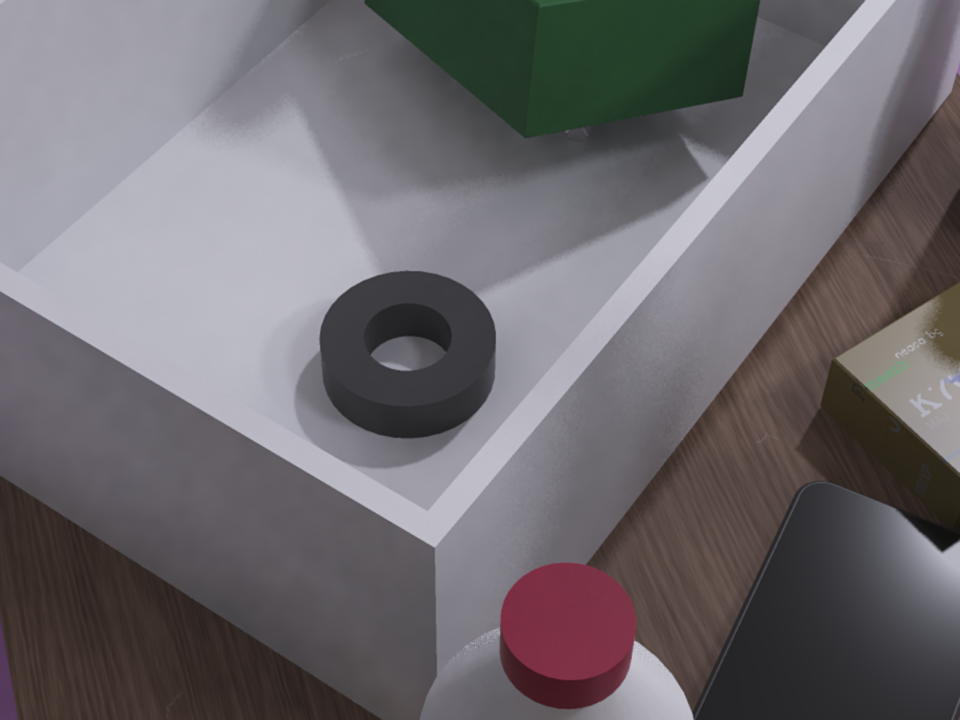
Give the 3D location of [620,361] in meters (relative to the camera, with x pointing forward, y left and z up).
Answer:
(0.549, -0.043, 0.000)

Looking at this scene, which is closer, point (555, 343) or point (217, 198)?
point (555, 343)

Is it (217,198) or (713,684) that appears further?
(217,198)

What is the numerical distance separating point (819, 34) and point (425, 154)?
0.184 m

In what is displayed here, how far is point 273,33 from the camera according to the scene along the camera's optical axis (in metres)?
0.778

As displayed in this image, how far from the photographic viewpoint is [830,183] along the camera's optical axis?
2.196 feet

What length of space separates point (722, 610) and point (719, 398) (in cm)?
9.1

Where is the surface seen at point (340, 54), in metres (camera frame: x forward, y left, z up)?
(0.783, 0.060, 0.132)

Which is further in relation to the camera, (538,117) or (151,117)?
(151,117)

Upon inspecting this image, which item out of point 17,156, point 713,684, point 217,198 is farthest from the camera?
point 217,198

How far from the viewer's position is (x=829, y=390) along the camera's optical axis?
25.82 inches

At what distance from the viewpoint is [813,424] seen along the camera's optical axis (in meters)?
0.662

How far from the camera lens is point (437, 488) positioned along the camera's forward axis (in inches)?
25.13

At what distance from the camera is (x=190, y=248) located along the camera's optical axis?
2.329 feet

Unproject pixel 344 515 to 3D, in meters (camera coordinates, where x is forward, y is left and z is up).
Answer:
(0.503, 0.038, -0.043)

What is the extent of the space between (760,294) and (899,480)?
0.083 meters

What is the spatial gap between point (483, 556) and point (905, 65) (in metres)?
0.283

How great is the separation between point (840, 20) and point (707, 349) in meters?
0.217

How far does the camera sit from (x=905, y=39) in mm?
666

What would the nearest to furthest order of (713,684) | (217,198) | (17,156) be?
(713,684)
(17,156)
(217,198)

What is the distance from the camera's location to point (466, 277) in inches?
27.62

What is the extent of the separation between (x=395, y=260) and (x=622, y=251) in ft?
0.293

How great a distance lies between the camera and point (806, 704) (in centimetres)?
58.0
